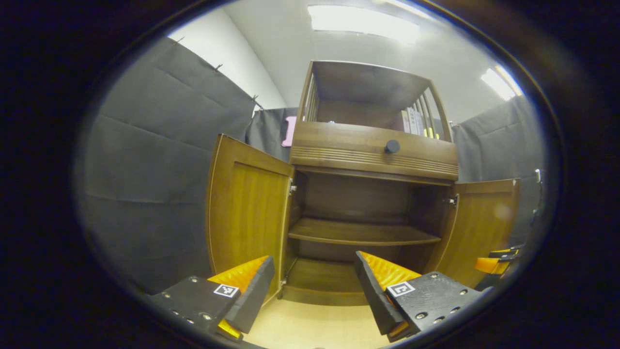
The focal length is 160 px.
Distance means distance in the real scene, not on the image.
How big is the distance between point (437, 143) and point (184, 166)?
137.3cm

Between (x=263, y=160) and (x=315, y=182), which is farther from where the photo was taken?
(x=315, y=182)

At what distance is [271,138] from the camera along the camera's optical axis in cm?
138.5

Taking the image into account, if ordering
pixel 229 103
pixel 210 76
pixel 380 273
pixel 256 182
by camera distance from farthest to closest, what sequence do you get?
pixel 229 103
pixel 210 76
pixel 256 182
pixel 380 273

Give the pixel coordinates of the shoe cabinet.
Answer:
(373, 150)

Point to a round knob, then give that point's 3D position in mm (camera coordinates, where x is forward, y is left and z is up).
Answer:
(392,146), at (344, -208, 87)

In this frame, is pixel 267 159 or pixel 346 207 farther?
pixel 346 207

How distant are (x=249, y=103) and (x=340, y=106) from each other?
1.291m

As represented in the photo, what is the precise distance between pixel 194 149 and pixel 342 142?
1.115 meters

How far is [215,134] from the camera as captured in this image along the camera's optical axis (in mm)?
1141

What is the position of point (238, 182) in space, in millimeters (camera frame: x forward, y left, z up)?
(220, 108, -9)

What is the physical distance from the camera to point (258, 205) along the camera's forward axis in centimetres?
28.5

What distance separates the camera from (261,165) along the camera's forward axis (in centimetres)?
27.7

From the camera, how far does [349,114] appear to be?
79.4 centimetres

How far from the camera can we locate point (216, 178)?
0.173 m

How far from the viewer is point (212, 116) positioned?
42.28 inches

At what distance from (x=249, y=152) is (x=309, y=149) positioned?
0.191 metres

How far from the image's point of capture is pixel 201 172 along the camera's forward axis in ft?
3.308

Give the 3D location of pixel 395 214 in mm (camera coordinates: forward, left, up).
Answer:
(702, -449, -225)
